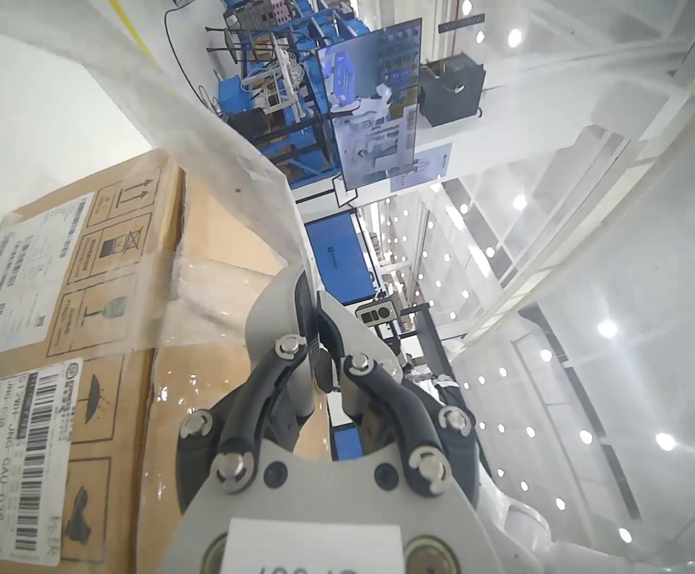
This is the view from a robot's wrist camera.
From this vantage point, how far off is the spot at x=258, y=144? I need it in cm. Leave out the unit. 259.8
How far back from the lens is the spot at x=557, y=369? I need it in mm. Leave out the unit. 4100
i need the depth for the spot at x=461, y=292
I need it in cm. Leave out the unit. 559.1
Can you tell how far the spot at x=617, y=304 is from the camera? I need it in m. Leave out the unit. 3.431
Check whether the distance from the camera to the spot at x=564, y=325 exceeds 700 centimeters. No.
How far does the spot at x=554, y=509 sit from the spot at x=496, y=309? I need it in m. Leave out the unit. 3.467
